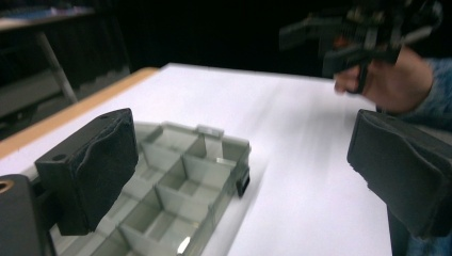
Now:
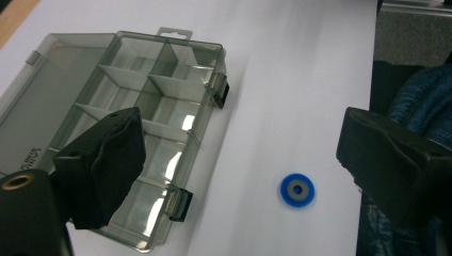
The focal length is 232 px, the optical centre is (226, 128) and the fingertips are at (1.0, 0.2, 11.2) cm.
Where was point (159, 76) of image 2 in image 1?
[191, 157]
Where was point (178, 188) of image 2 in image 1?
out of view
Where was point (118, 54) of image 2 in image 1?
[157, 141]
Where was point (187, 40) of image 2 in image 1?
[219, 135]
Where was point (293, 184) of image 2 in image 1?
out of view
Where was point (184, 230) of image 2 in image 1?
out of view
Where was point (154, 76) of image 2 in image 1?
[186, 157]
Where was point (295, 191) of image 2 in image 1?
out of view
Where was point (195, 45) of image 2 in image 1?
[226, 139]
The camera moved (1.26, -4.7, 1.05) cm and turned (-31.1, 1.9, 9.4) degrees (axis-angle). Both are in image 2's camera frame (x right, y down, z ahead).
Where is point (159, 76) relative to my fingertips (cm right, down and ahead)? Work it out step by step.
Same point in image 1: (191, 157)
Lens distortion: small
Without the rotation = (191, 157) rotated by (31.1, -1.9, -9.4) degrees = (174, 32)
Parallax in y = 32 - 76 = -44 px
Pixels from centre = 32 - 128 = -96 px
Depth = (focal length × move down - pixels from centre × move ahead) / parallax = (232 × (-4.7) - (-96) × 1.05) / (-44) = (-1090.4 - (-100.8)) / (-44) = -989.6 / (-44) = 22.5 cm
Right of the camera = (x - centre x) × depth / focal length = (159 - 226) × 22.5 / 232 = -6.5 cm
Down from the camera = (y - centre y) × depth / focal length = (76 - 128) × 22.5 / 232 = -5.0 cm
Offset = (right, down, depth) - fingertips = (-6.5, -5.0, 22.5) - (1.0, 0.2, 11.2) = (-7.5, -5.2, 11.3) cm
Would closing now pinch that exact spot? no
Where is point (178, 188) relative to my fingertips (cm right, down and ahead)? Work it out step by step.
Same point in image 1: out of view, so can't triangulate
Depth ≈ 19.4 cm
Right of the camera = (x - centre x) × depth / focal length = (178 - 226) × 19.4 / 232 = -4.0 cm
Down from the camera = (y - centre y) × depth / focal length = (188 - 128) × 19.4 / 232 = 5.0 cm
Offset = (right, down, depth) - fingertips = (-4.0, 5.0, 19.4) - (1.0, 0.2, 11.2) = (-5.0, 4.8, 8.2) cm
Would closing now pinch that exact spot? no
